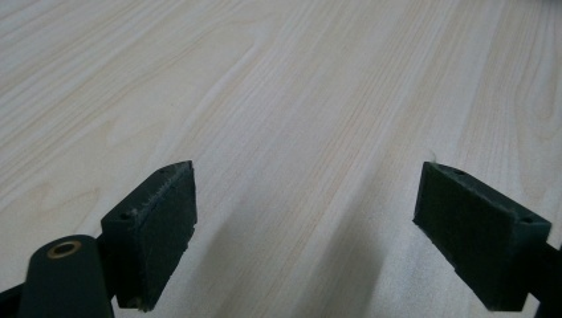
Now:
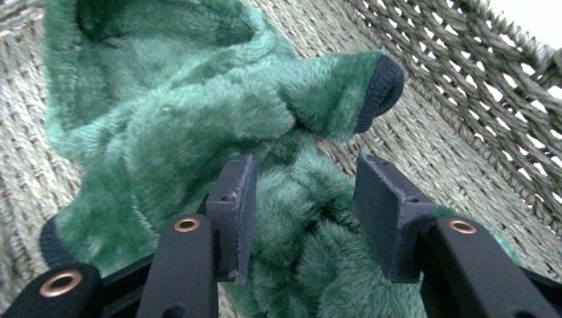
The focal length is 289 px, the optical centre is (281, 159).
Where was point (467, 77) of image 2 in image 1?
out of view
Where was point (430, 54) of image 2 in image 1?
out of view
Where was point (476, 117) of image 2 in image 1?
out of view
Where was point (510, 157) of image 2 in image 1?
out of view
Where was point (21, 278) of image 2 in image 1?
out of view
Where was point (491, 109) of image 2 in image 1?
out of view
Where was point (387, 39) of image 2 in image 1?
out of view
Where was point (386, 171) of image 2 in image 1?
on the gripper
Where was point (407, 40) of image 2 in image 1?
out of view
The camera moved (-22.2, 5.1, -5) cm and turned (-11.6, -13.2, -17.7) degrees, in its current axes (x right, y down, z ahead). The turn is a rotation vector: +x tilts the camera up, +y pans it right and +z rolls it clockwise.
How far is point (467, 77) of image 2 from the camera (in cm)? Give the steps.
In image 1: out of view, so can't triangulate
Depth ≈ 14.6 cm
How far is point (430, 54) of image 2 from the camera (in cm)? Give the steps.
In image 1: out of view, so can't triangulate
Depth ≈ 15.8 cm
